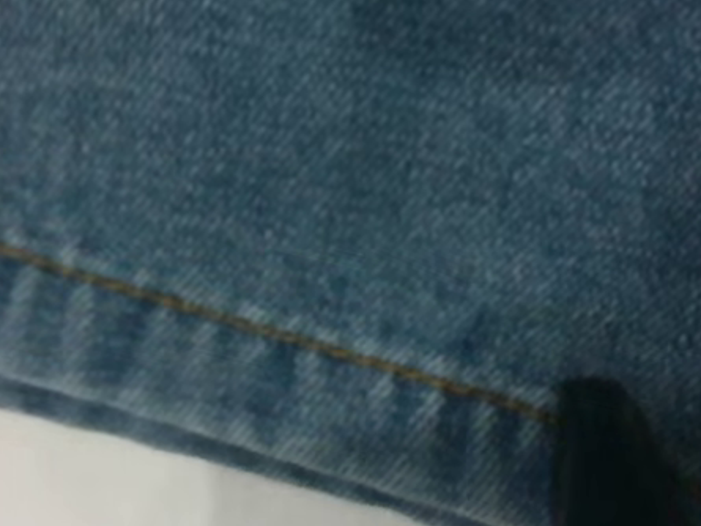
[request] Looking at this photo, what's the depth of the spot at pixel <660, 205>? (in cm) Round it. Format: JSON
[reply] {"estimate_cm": 11}
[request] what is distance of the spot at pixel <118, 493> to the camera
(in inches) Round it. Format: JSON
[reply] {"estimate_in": 5}
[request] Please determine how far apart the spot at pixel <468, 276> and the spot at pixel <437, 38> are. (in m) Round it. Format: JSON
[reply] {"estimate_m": 0.03}
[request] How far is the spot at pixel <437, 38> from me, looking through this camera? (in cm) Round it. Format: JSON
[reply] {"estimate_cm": 11}
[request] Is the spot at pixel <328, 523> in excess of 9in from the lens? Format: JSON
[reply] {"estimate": false}
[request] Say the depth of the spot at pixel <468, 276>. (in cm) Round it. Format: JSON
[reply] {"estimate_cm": 12}
